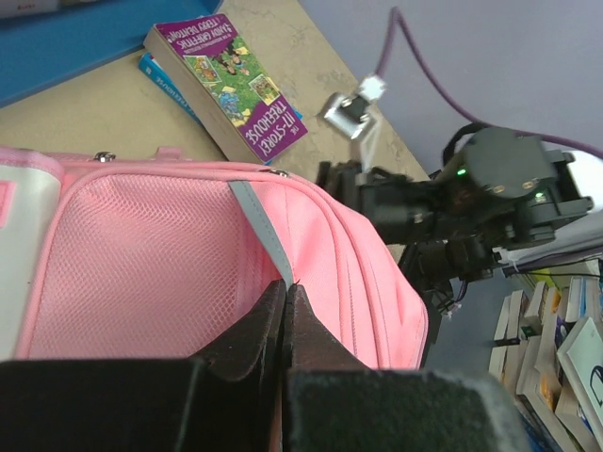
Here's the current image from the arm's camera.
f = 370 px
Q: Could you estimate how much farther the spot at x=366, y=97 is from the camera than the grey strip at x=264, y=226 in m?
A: 0.135 m
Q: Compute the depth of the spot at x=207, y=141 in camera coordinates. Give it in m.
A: 0.470 m
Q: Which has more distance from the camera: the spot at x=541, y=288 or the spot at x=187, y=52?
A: The spot at x=541, y=288
